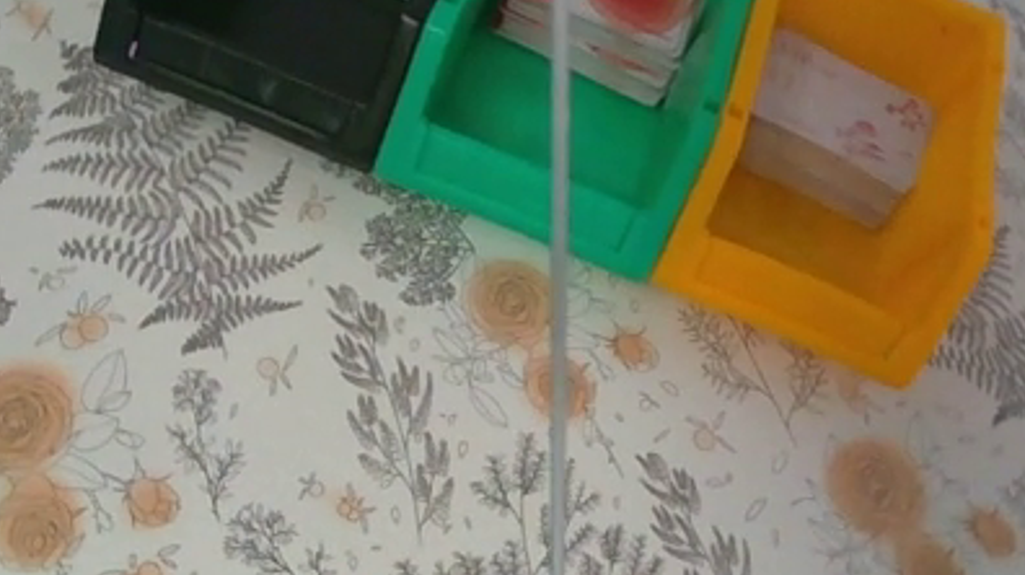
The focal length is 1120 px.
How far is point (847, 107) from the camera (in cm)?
51.5
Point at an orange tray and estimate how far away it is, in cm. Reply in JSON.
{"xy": [943, 45], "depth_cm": 52.1}
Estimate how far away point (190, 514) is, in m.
0.40
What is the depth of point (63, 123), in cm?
45.8
